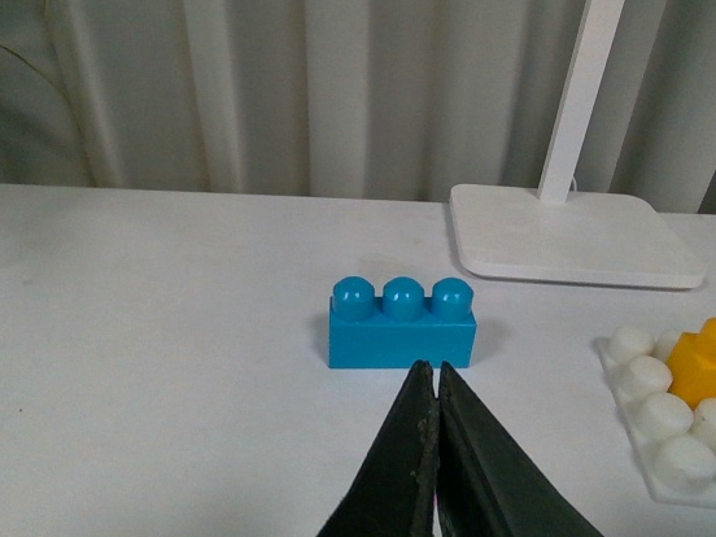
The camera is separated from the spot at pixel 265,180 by 64.7 centimeters.
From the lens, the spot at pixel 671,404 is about 29.5 centimeters away.
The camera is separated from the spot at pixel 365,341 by 34.0 centimeters.
